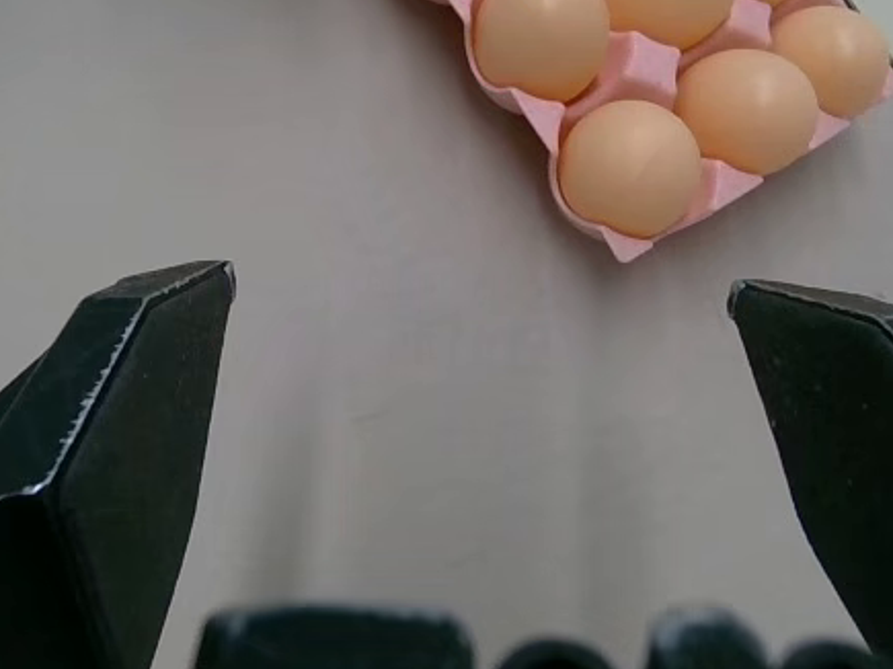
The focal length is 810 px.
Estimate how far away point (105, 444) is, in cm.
6.3
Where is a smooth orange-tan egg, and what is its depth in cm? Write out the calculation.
Pixel: (836, 46)
Endpoints: (803, 10), (876, 99)
Apparent size = √((876 − 803)² + (99 − 10)²) = 115 px
True size ≈ 3.7 cm
Distance from the camera = focal length × true size / apparent size = 810 × 3.7 / 115 = 26.1 cm
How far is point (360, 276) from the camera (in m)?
0.227
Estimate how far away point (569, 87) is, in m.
0.235
